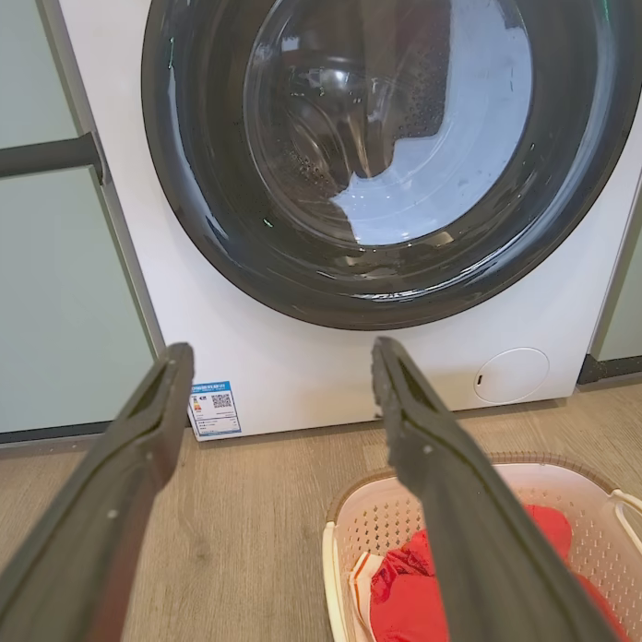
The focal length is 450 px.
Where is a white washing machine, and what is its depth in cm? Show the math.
Pixel: (376, 133)
Edge pixels: (122, 208), (631, 208)
Size in pixels = 631 - 122 = 509 px
True size: about 60.5 cm
Distance from the camera = focal length * true size / size in pixels = 450 * 60.5 / 509 = 53.5 cm
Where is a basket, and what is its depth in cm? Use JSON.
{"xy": [376, 518], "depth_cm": 49.5}
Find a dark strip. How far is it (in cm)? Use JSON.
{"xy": [65, 154], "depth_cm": 47.3}
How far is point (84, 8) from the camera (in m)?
0.40
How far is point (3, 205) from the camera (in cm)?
49.8
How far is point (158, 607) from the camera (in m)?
0.54
